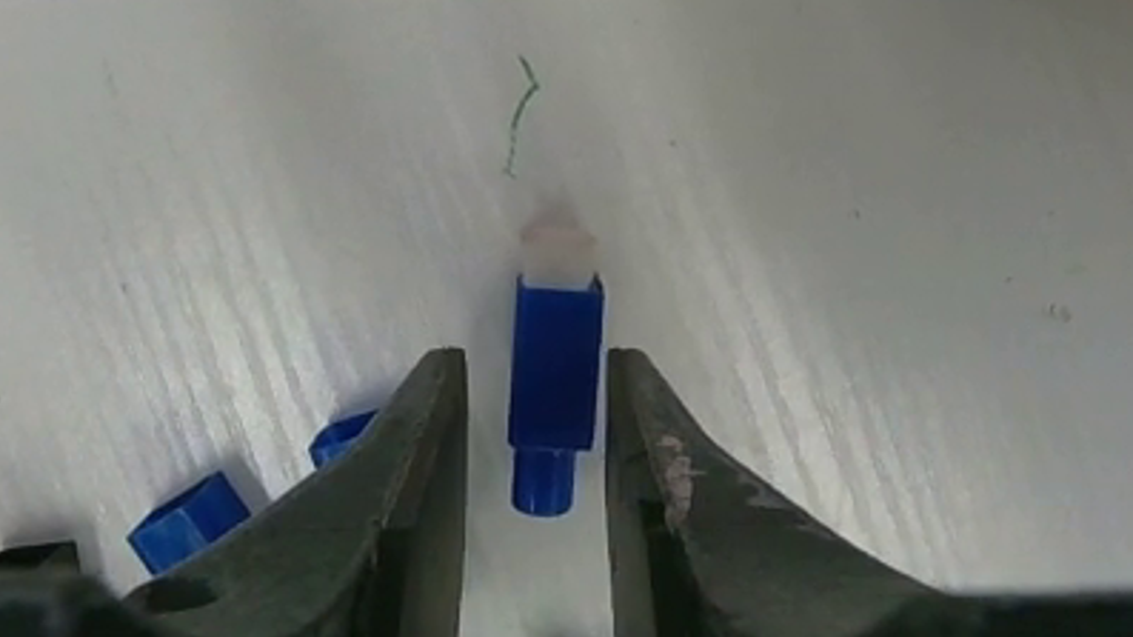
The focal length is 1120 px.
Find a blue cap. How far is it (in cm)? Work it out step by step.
Location: (195, 518)
Endpoints: (137, 556), (232, 492)
Size in pixels = √((232 − 137)² + (556 − 492)²) = 115 px
Real size ≈ 1.5 cm
Depth = focal length × real size ÷ size in pixels = 1120 × 1.5 ÷ 115 = 14.6 cm
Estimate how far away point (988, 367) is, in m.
0.164
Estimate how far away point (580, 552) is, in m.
0.167
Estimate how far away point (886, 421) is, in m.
0.165
